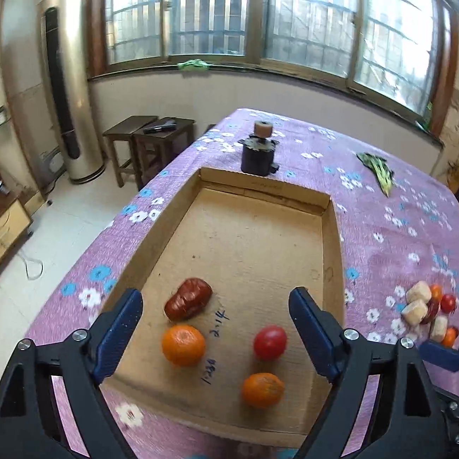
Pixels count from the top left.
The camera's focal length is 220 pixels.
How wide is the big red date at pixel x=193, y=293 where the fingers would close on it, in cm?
around 2.9 cm
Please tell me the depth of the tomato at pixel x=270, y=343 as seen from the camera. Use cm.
around 15.7 cm
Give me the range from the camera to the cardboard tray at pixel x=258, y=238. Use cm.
around 27.0 cm
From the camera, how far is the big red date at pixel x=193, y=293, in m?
around 0.188 m
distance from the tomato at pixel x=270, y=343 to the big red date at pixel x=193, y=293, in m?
around 0.080 m
